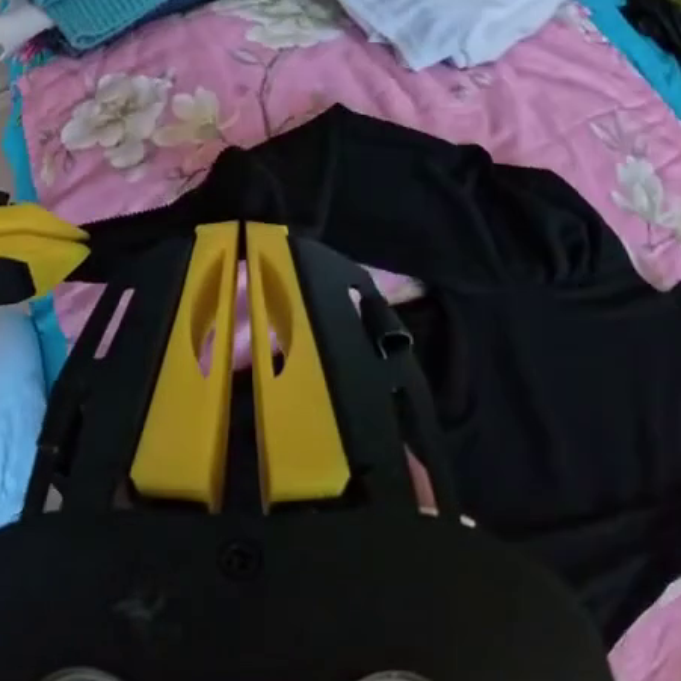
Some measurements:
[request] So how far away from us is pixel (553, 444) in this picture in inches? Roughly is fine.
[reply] 14
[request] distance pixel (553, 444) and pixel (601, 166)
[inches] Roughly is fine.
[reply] 13
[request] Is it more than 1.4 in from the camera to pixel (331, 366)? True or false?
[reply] True.
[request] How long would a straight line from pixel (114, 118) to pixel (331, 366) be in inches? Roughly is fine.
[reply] 16
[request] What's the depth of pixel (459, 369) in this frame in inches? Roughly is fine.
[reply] 13
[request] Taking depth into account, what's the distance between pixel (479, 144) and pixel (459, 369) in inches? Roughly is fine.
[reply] 9
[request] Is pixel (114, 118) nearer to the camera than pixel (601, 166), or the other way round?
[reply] pixel (114, 118)
